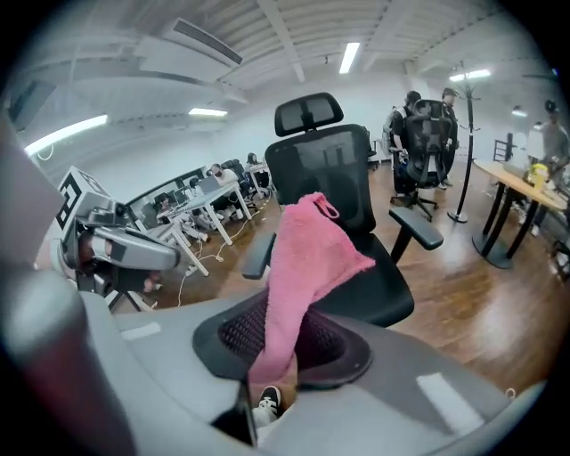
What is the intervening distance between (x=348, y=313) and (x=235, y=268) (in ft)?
4.321

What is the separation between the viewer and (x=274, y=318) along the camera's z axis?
8.2cm

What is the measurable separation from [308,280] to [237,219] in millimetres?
2597

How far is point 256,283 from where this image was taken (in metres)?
1.171

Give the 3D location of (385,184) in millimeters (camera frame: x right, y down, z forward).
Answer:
(1802, -750, 2070)

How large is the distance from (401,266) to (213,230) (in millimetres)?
2784

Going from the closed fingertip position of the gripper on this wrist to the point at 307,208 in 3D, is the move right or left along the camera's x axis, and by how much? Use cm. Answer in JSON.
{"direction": "right", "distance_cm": 2.4}

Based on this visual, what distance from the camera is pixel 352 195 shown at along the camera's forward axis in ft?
1.903

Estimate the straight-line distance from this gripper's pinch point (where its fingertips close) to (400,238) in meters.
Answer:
0.544

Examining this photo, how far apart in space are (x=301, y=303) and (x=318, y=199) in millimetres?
94

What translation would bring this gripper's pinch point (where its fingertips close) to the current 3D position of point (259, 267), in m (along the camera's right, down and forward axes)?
(-0.071, 0.071, 0.281)

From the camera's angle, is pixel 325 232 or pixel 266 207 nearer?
pixel 325 232

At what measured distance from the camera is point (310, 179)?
609 mm

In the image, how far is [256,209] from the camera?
260.7cm

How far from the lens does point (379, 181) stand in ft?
7.366

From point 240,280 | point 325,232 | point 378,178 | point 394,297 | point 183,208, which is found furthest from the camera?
point 378,178

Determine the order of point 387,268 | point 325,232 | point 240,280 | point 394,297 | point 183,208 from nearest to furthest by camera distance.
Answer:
point 325,232, point 394,297, point 387,268, point 240,280, point 183,208

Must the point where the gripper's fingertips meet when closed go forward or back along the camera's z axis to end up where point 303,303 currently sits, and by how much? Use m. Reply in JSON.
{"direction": "back", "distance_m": 0.024}

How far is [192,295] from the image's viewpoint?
119.9 cm

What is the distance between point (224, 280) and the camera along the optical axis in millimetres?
1293

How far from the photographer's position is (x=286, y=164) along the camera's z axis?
618mm

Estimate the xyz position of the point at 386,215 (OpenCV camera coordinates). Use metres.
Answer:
(1.204, -0.121, 1.387)

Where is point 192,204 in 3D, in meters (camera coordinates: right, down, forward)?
(-1.242, -0.290, 1.584)

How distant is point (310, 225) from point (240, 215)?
8.115ft

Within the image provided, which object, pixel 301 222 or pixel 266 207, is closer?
pixel 301 222

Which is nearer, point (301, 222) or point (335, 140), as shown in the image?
point (301, 222)

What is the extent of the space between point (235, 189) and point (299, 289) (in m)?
2.240
